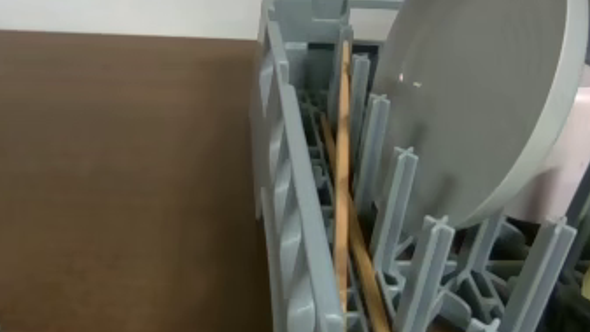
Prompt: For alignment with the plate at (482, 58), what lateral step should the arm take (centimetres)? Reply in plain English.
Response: To line the gripper up with the plate at (482, 58), it needs to move 12.0 cm to the right.

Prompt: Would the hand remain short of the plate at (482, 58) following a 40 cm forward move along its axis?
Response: no

